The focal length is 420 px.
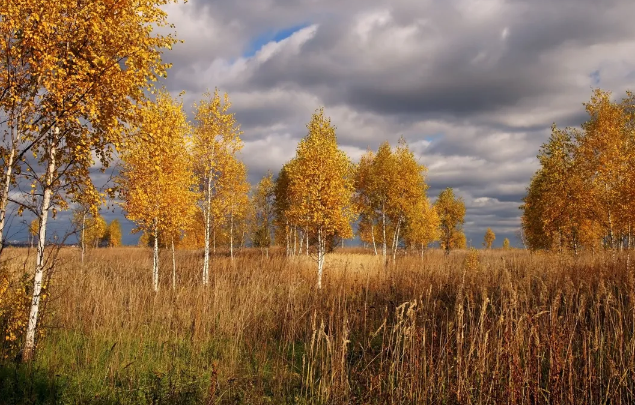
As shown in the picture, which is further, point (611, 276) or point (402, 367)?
point (611, 276)

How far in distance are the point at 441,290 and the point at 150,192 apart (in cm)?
1070

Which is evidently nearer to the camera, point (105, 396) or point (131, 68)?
point (105, 396)

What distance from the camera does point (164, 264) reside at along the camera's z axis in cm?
2483

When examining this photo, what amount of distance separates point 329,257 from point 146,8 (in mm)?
23086

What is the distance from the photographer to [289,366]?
6.89m

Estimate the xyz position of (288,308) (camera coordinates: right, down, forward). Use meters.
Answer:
(-0.58, 2.11, 8.58)

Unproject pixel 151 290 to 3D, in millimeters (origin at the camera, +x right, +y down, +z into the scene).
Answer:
(-4317, 2287, 11266)

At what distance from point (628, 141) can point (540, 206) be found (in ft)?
18.8

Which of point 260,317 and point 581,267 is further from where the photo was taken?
point 581,267

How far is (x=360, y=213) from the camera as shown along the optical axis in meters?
37.5

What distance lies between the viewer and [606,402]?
149 inches

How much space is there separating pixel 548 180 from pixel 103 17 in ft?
72.1

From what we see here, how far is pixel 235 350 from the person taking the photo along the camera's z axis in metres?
7.20

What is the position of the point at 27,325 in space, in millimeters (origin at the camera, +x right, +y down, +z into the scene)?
(-4403, 1869, 6690)

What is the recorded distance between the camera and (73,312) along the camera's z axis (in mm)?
8904

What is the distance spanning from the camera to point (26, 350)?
6.45 meters

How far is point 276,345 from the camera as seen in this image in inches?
319

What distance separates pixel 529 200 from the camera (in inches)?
1243

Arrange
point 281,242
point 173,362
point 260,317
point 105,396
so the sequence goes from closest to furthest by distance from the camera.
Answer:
1. point 105,396
2. point 173,362
3. point 260,317
4. point 281,242

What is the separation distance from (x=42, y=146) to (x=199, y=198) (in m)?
11.1

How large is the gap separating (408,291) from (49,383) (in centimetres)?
748

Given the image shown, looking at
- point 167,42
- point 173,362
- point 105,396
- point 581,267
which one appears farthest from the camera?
point 581,267
